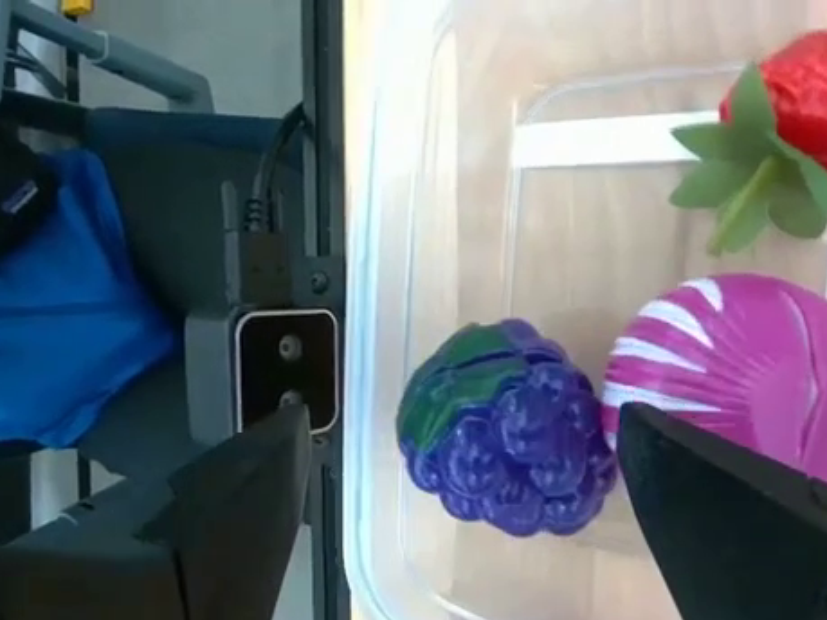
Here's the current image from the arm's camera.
If a cloth were dragged sideways across the view toward the right, which would be the final one it met, the fruit at pixel [505, 451] or the small strawberry at pixel [813, 109]?
=> the small strawberry
In a photo editor, should I drag the fruit at pixel [505, 451] right or left to bring it horizontally closer to the small strawberry at pixel [813, 109]?
=> right
